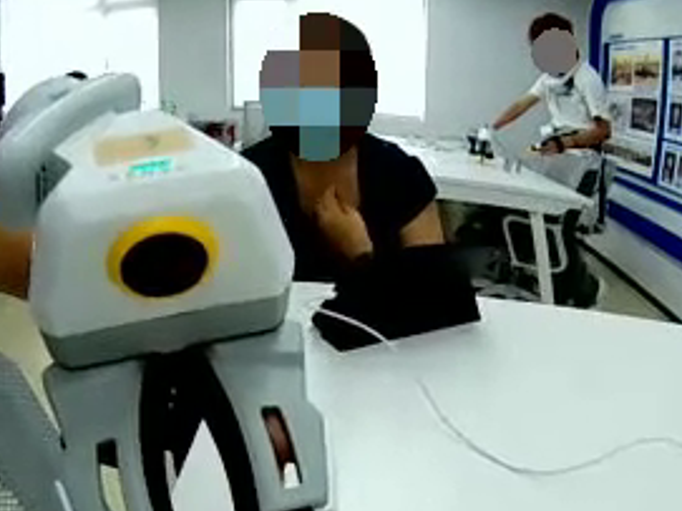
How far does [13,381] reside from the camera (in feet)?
0.785

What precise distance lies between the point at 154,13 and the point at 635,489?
192.49 inches

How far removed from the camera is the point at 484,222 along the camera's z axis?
248.7 centimetres

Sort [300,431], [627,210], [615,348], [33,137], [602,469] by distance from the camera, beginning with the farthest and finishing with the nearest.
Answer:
1. [627,210]
2. [615,348]
3. [602,469]
4. [300,431]
5. [33,137]

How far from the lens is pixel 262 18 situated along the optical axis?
4267 millimetres

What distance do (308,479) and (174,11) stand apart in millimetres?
4879

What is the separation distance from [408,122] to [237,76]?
4.891 feet

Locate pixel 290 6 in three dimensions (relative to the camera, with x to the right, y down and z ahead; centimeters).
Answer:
(-34.2, -218.3, 424.0)

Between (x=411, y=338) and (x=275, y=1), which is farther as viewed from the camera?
(x=275, y=1)

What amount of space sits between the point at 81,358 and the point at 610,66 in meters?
4.741

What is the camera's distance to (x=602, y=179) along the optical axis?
2.823 m

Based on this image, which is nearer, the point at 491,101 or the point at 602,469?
the point at 602,469

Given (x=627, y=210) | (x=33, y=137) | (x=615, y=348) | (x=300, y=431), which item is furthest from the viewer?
(x=627, y=210)

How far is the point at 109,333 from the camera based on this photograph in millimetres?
137

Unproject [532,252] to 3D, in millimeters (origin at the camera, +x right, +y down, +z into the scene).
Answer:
(870, -44, 2323)

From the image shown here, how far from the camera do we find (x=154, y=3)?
13.776ft

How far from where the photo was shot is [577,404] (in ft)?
1.676

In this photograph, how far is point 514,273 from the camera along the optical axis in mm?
2456

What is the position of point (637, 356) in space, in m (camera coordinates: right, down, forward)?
(0.413, 0.112, 0.643)

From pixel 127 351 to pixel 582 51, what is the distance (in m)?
5.107

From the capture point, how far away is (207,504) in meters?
0.332

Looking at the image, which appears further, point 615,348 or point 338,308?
point 615,348

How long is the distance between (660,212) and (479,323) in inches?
130.76
